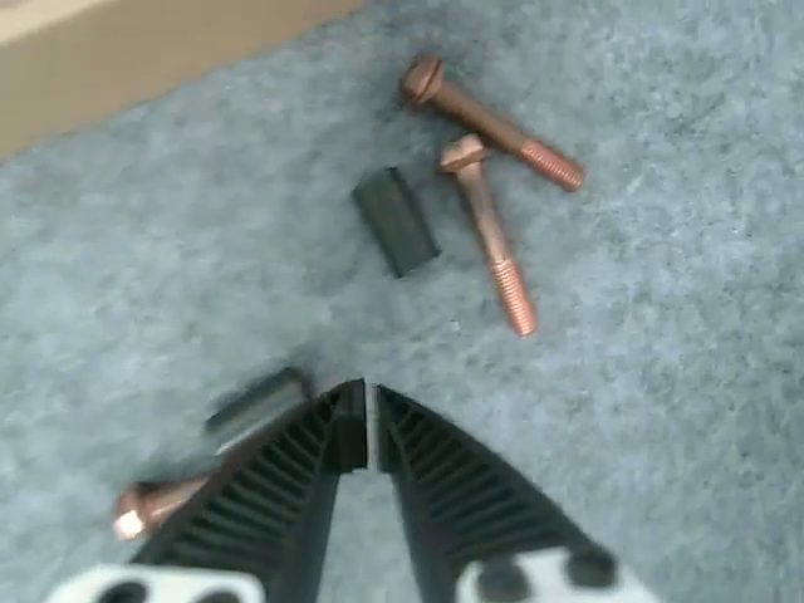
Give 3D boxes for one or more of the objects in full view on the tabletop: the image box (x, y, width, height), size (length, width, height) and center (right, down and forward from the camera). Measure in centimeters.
- copper bolt: [401, 55, 183, 136]; [7.3, 1.5, 1.6]; [3.3, -6.0, 20.1] cm
- copper bolt: [441, 134, 95, 203]; [7.3, 1.5, 1.6]; [3.1, -2.1, 20.4] cm

